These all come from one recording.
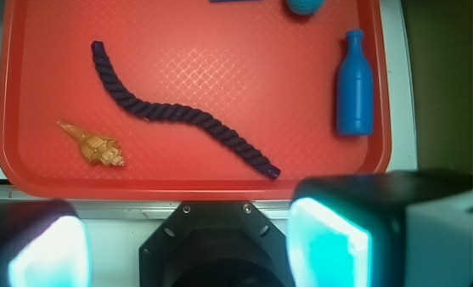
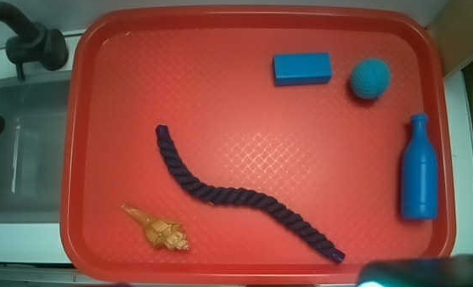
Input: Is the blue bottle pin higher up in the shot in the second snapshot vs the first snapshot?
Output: no
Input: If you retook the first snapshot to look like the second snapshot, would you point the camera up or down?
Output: up
